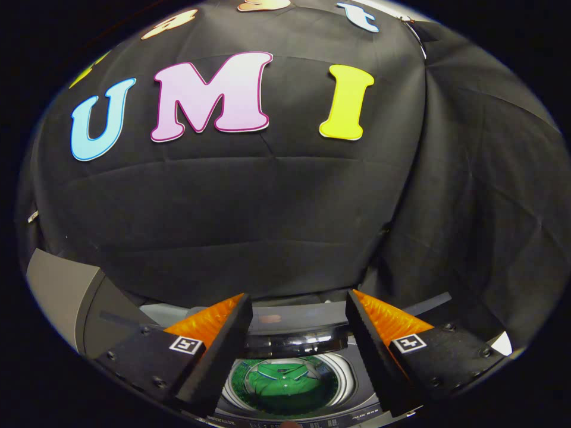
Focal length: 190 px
The spot at pixel <452, 193> sits 0.456m from the camera.
The depth at the spot at pixel <372, 135> is 0.544m.
Depth-wise, the spot at pixel <297, 295> exceeds the spot at pixel <385, 160> by 0.369m.
Ranking the spot at pixel <328, 76> and the spot at pixel <417, 244> by depth, the farther comes out as the spot at pixel <417, 244>.
The range from the camera to the spot at pixel <443, 308> is 0.457m.
Taking depth into account, the spot at pixel <385, 160> and the spot at pixel <443, 308> are 0.679m apart.
